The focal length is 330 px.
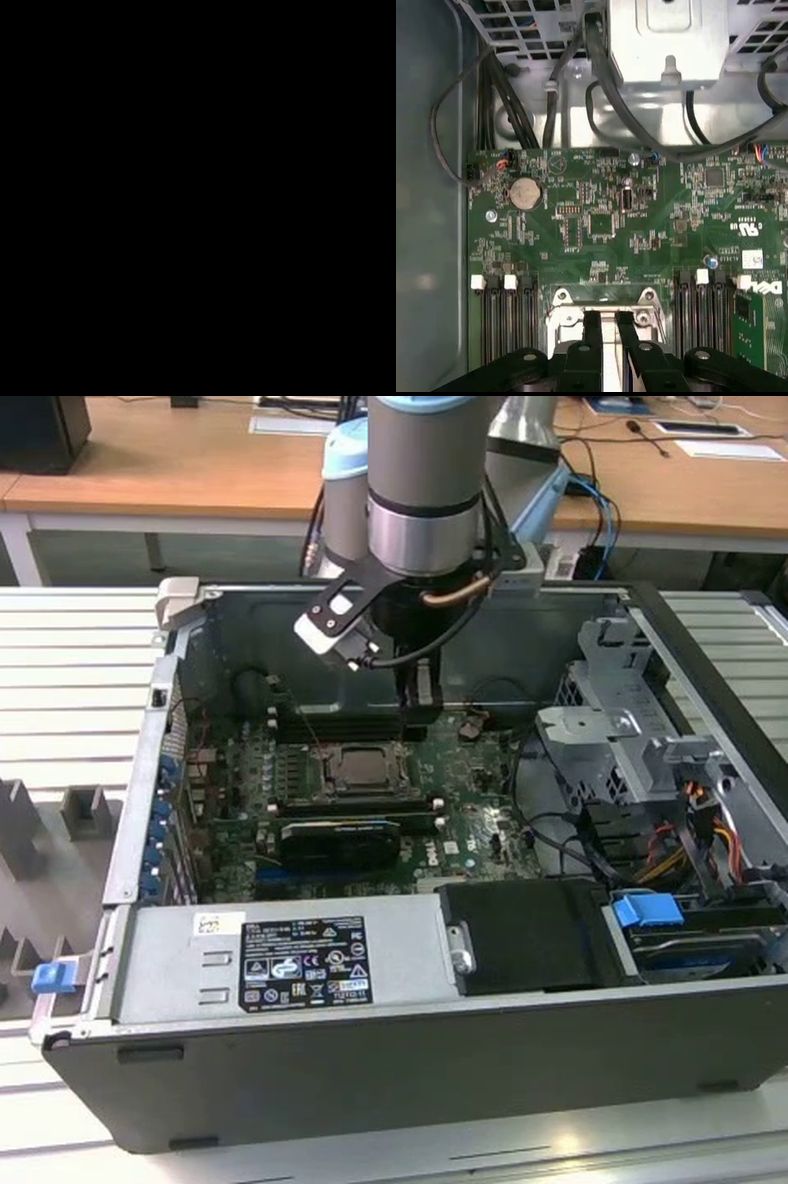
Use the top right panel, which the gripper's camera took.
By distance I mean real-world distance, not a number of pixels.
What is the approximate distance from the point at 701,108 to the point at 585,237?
120mm

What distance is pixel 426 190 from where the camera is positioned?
17.2cm

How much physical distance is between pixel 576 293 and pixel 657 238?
0.062m

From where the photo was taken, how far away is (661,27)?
13.2cm

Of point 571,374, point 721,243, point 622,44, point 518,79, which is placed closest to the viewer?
point 571,374

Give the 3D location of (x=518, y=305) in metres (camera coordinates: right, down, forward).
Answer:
(-0.047, 0.070, 0.207)

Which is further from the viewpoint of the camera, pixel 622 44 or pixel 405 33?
pixel 405 33

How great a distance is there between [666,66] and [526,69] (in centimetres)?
13.3

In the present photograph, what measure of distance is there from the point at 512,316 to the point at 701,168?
6.12 inches

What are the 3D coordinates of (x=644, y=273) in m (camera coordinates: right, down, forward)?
(0.034, 0.050, 0.208)

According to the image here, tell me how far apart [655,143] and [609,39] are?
62mm

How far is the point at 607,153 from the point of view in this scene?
211 millimetres

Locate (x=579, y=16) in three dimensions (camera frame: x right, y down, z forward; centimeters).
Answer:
(-0.6, -9.7, 17.4)

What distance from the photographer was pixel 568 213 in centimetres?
21.2

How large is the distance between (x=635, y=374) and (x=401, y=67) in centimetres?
16.2

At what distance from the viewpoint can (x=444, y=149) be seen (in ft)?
0.629

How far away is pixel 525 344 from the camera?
0.676 ft

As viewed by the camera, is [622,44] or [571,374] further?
[622,44]

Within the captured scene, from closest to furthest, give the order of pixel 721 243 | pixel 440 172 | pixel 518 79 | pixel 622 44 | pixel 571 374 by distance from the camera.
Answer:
pixel 571 374 → pixel 622 44 → pixel 440 172 → pixel 721 243 → pixel 518 79

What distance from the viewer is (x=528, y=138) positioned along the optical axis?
22.7 centimetres

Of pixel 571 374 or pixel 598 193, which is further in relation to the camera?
pixel 598 193

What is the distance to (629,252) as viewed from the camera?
0.209m

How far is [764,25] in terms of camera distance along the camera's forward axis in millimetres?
186
